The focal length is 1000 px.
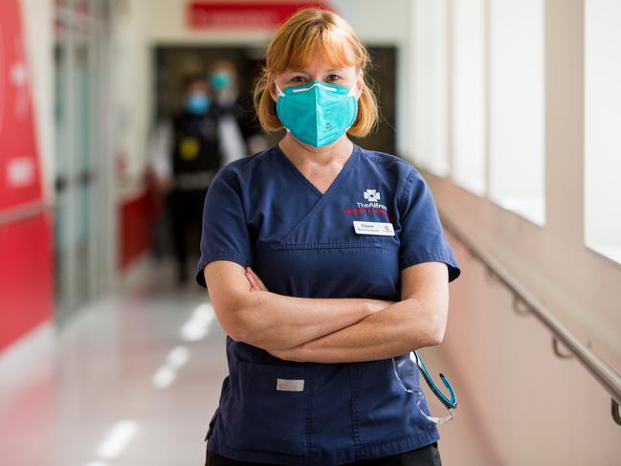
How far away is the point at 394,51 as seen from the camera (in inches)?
458

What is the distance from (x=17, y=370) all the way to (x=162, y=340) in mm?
1305

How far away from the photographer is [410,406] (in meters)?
1.90

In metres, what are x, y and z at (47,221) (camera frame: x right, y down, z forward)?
(-1.85, -0.08, 7.03)

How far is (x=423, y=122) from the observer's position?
10.1 meters

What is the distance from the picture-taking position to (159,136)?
10172 millimetres

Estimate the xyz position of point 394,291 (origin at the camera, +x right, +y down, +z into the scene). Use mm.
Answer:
(165, 114, 1957)

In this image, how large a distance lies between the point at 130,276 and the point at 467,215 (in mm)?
5170

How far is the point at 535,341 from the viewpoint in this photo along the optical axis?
12.1 ft

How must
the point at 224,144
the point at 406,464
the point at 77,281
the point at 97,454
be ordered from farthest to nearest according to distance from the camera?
the point at 224,144
the point at 77,281
the point at 97,454
the point at 406,464

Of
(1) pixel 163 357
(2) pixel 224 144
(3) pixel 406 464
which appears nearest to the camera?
(3) pixel 406 464

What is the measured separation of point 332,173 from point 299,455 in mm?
558

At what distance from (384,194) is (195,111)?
810cm

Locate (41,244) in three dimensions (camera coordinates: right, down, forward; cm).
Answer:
(-185, 8, 687)

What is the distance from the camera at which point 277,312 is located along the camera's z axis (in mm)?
1888

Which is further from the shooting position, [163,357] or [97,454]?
[163,357]

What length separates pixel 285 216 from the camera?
1.92 m

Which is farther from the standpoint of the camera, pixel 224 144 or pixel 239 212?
pixel 224 144

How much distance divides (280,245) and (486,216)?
339 centimetres

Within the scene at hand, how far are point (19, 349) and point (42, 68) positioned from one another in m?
1.91

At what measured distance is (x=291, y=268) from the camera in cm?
190

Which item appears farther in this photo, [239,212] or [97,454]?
[97,454]

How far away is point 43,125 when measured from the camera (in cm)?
686
